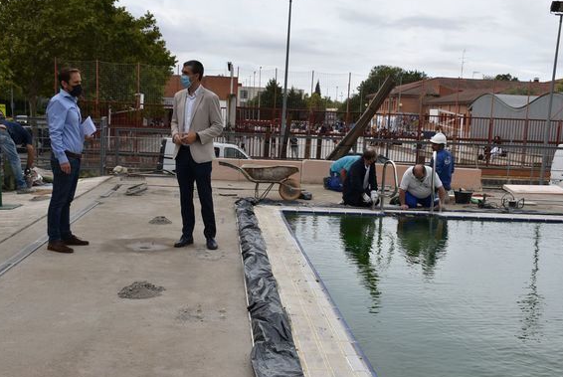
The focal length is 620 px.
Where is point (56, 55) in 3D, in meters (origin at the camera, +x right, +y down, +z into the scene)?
(-12.16, -7.19, 33.57)

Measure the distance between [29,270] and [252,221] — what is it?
3390mm

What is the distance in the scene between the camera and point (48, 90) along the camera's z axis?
36003 millimetres

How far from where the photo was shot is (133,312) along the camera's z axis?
14.3 feet

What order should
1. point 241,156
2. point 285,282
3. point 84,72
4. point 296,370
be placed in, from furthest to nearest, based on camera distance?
point 84,72 → point 241,156 → point 285,282 → point 296,370

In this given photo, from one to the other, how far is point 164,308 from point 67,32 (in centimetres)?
3177

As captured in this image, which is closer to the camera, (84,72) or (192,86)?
(192,86)

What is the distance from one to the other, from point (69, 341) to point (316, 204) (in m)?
7.80

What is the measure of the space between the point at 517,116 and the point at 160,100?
922 inches

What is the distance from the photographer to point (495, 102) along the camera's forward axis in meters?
41.0

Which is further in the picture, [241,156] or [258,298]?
[241,156]

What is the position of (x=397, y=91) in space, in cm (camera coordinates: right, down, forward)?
(1300, -1093, 6904)

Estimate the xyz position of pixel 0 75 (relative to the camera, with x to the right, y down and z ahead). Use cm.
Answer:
(-1229, -496, 2722)

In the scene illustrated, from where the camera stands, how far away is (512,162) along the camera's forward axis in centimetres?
2106

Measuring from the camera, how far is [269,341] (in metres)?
3.75

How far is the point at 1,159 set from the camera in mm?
11249

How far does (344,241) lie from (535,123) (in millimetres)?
26313

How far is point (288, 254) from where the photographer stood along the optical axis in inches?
271

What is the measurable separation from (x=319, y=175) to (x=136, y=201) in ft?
22.3

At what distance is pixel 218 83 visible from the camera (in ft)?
225

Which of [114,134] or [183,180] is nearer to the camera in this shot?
[183,180]

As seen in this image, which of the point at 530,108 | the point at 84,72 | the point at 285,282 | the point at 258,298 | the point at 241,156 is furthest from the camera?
the point at 530,108

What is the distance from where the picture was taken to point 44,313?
14.0 ft
